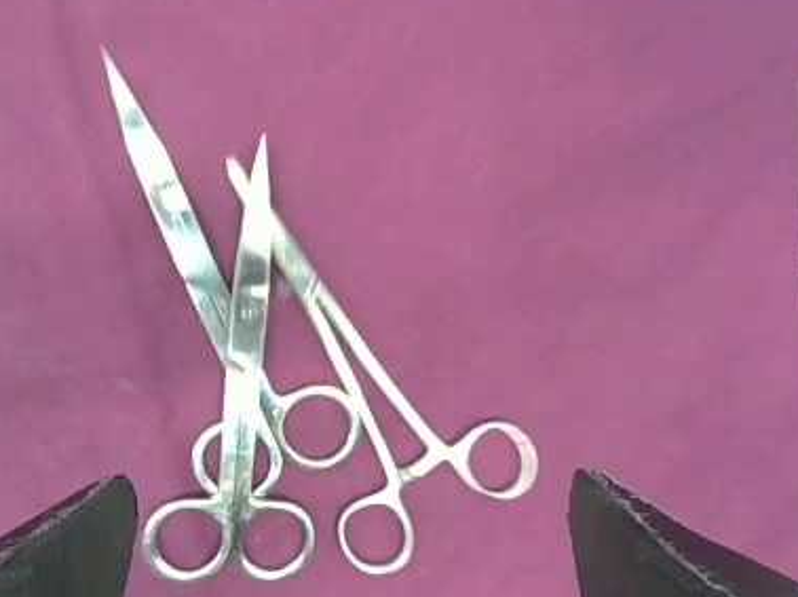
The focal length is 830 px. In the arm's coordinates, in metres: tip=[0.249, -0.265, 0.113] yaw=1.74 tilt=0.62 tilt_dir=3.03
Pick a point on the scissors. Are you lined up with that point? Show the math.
Scissors: pixel (328, 317)
Where the gripper would land if it went straight down: (299, 343)
Error right in the image ≈ 0.008 m
Error up in the image ≈ 0.008 m
Image right, in the arm's axes = (cos(yaw), sin(yaw)) = (cos(1.74), sin(1.74)) = (-0.168, 0.986)
Image up, in the arm's axes = (-sin(yaw), cos(yaw)) = (-0.986, -0.168)
Move = error right × image right + error up × image up = 0.008 × (-0.168, 0.986) + 0.008 × (-0.986, -0.168) = (-0.009, 0.007) m
Goal = tip + move = (0.249, -0.265) + (-0.009, 0.007) = (0.240, -0.258) m
Distance to move = √((-0.009)² + 0.007²) = 0.011 m
Lined up (within 0.02 m)? 0.011 < 0.02, so yes
